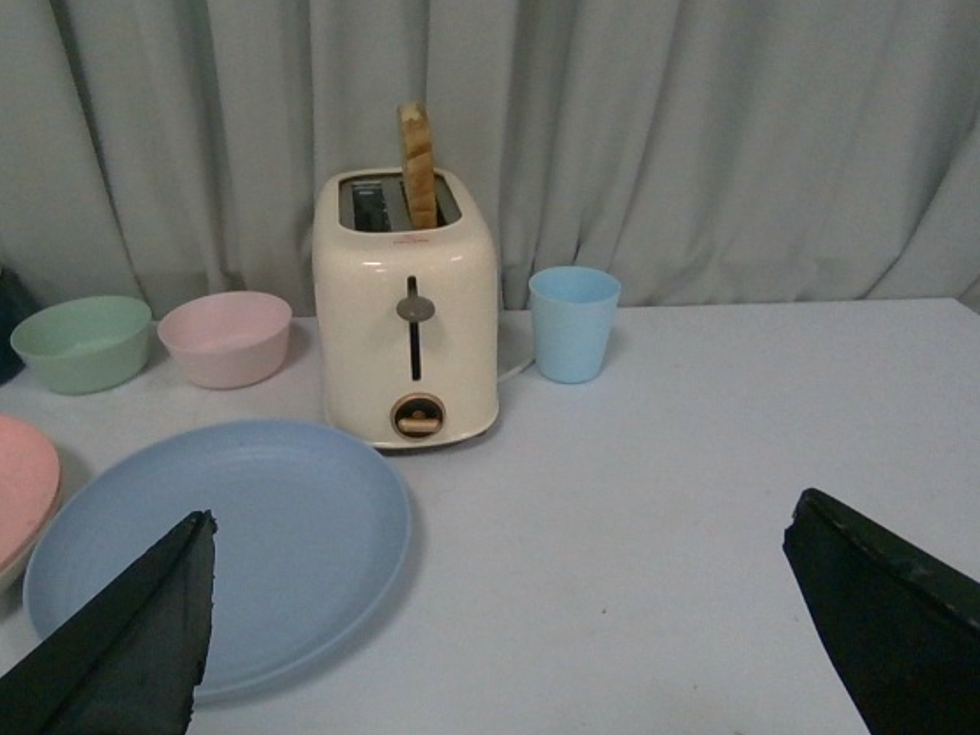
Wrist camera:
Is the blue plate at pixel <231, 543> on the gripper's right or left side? left
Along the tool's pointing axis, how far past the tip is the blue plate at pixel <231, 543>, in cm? 25.6
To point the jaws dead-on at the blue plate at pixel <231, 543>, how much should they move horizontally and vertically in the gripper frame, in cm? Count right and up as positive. -12.9, -26.2
